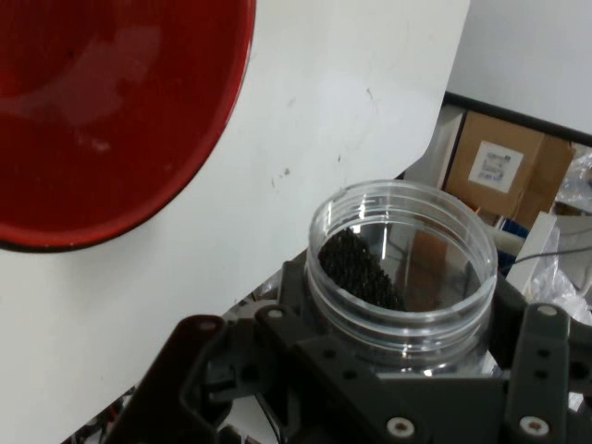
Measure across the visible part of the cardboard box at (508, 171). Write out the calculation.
True size ≈ 24.1 cm
Opposite edges: (456, 154), (558, 187)
Apparent size = √((558 - 456)² + (187 - 154)²) = 107 px
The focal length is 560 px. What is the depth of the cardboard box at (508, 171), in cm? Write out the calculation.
Distance = focal length × true size / apparent size = 560 × 24.1 / 107 = 126.1 cm
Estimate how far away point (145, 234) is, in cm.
33.5
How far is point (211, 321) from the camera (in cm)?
14.6
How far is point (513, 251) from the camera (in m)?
1.11
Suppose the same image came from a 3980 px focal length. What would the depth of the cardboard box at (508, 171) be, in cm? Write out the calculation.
Distance = focal length × true size / apparent size = 3980 × 24.1 / 107 = 896.4 cm
